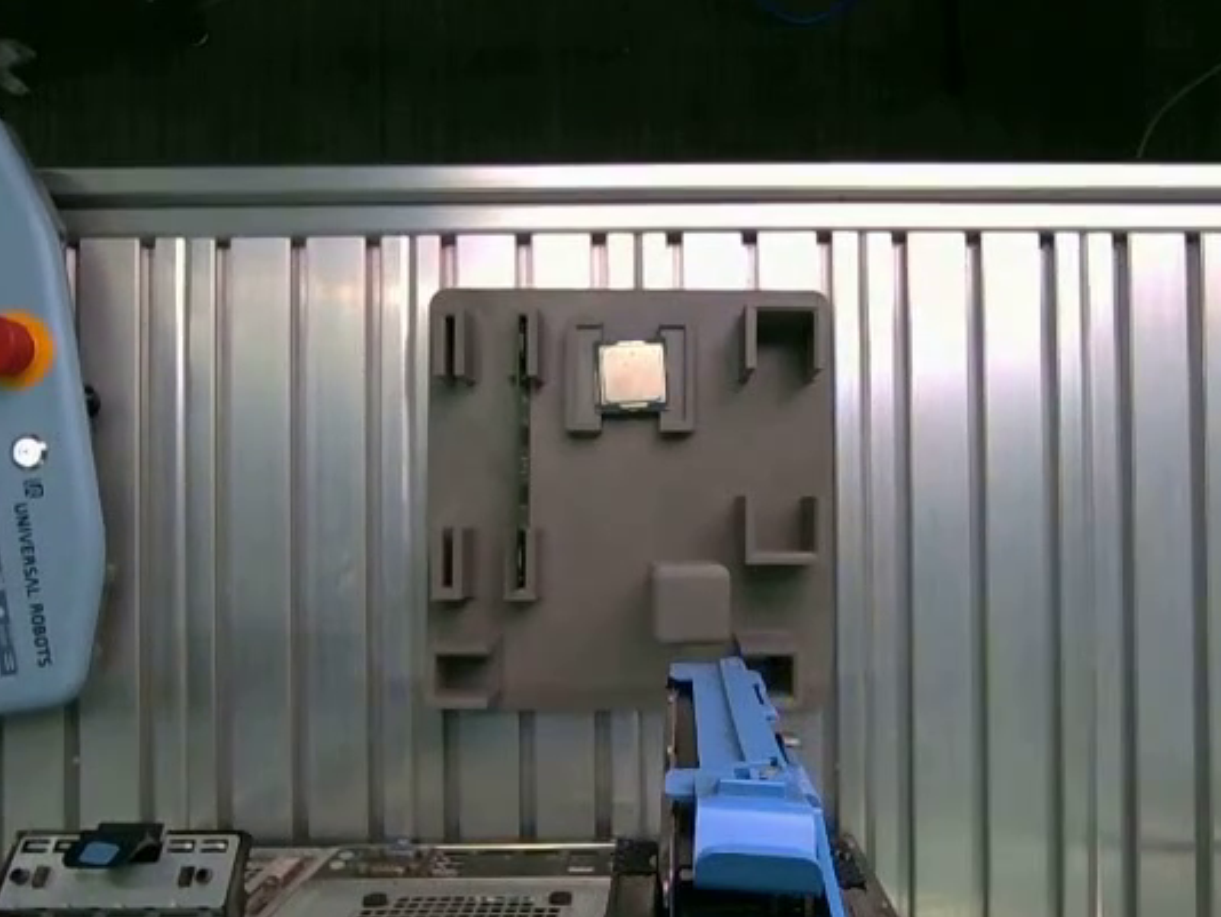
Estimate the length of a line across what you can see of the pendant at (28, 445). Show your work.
Physical size ≈ 26.6 cm
Opposite edges: (28, 163), (28, 710)
Apparent size = 710 - 163 = 547 px
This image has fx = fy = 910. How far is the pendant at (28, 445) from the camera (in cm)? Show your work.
Depth = focal length · physical size / apparent size = 910 · 26.6 / 547 = 44.3 cm
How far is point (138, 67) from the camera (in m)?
1.29
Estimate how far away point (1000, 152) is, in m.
1.31
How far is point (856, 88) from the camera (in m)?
1.31
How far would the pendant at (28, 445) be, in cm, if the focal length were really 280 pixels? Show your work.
Depth = focal length · physical size / apparent size = 280 · 26.6 / 547 = 13.6 cm
